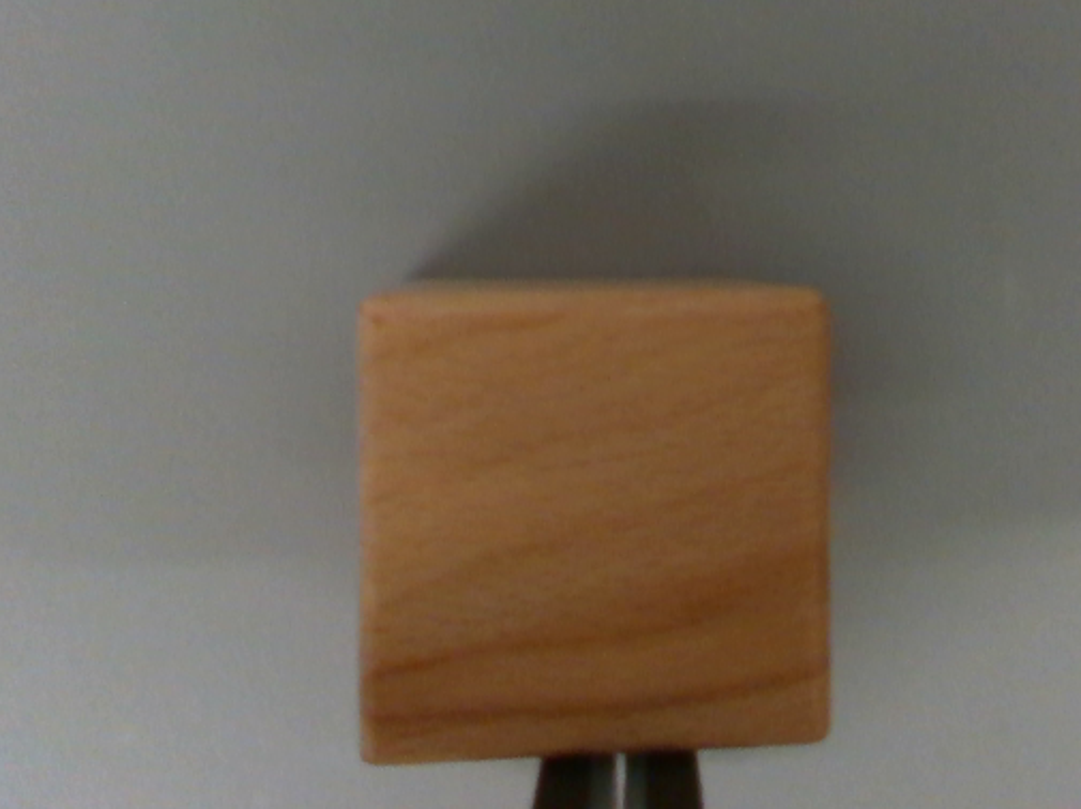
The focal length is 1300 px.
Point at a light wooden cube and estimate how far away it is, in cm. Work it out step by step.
Location: (594, 519)
Edges: (595, 285), (595, 752)
Apparent size = 752 − 285 = 467 px
Physical size ≈ 4.1 cm
Distance = focal length × physical size ÷ apparent size = 1300 × 4.1 ÷ 467 = 11.4 cm
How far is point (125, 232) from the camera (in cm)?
15.5
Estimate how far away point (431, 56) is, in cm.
15.7
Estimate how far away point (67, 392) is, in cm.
15.6
